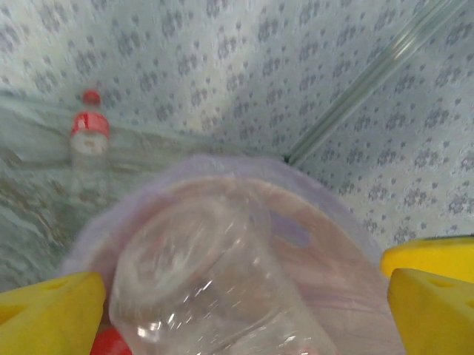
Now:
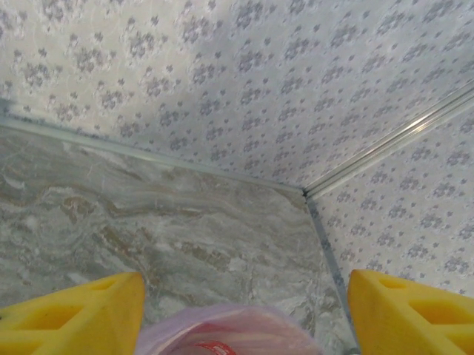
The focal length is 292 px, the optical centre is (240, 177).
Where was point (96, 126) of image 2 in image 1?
[4, 79]
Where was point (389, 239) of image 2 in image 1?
[381, 191]
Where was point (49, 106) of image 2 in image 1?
out of view
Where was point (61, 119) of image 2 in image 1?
out of view
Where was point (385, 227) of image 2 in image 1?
[375, 178]
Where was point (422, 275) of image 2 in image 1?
[423, 225]
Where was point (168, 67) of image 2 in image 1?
out of view
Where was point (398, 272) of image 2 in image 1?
[395, 228]
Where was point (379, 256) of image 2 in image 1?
[372, 213]
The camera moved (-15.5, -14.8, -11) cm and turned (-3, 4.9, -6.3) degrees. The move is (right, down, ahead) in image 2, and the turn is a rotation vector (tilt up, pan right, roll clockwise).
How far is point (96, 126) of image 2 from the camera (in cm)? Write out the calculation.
In image 1: (4, 79)
Lens distortion: small
Without the rotation = (4, 79) rotated by (3, -4.9, 6.3) degrees = (-32, 24)
Parallax in x = -32 - 96 = -128 px
Pixels from centre = -32 - 240 = -272 px
Depth = (focal length * move right - pixels from centre * move ahead) / parallax = (292 * (-15.5) - (-272) * (-11)) / (-128) = (-4526 - 2992) / (-128) = -7518 / (-128) = 58.7 cm
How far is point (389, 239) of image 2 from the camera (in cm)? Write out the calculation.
In image 1: (381, 191)
Lens distortion: small
Without the rotation = (381, 191) rotated by (3, -4.9, 6.3) degrees = (350, 189)
Parallax in y = 189 - 239 = -50 px
Pixels from centre = 189 - 177 = 12 px
Depth = (focal length * move down - pixels from centre * move ahead) / parallax = (292 * (-14.8) - 12 * (-11)) / (-50) = (-4321.6 - (-132)) / (-50) = -4189.6 / (-50) = 83.8 cm
